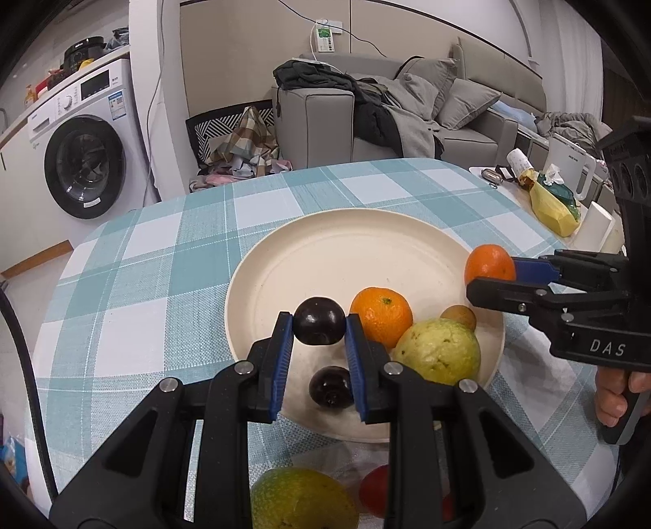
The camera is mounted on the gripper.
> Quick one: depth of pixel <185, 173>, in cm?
Roughly 103.7 cm.
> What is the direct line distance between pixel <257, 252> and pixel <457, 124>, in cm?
About 139.9 cm, straight-line.
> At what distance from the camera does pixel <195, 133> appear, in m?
Pixel <195, 133> sits about 1.211 m away.
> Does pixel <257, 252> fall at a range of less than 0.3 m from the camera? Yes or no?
yes
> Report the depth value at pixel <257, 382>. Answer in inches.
Around 3.0 in.
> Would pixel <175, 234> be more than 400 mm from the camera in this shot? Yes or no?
no
